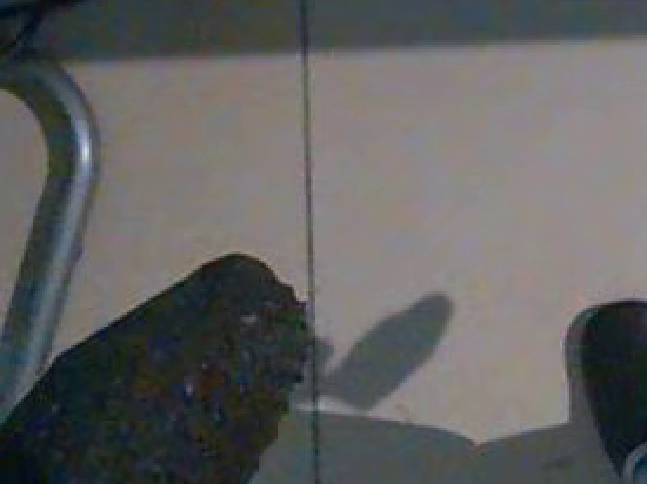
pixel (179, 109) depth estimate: 674 mm
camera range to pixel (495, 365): 625 mm
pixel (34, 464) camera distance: 71 mm
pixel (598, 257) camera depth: 605 mm
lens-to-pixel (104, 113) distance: 681 mm
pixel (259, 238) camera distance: 665 mm
